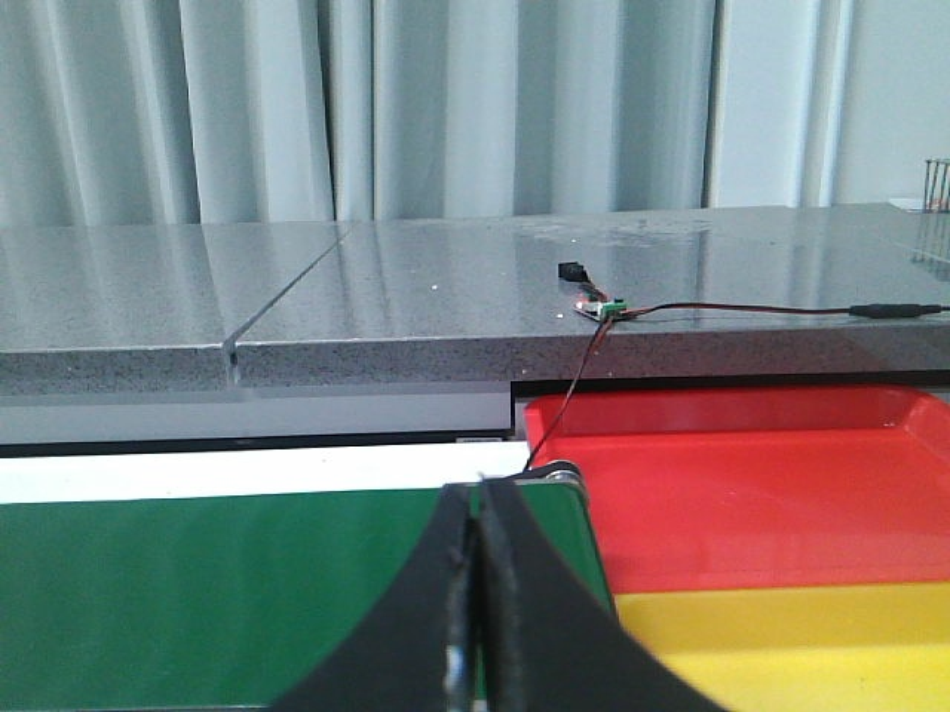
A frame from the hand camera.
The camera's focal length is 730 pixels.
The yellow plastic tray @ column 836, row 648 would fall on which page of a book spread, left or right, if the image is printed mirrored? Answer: left
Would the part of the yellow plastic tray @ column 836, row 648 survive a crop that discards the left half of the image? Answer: yes
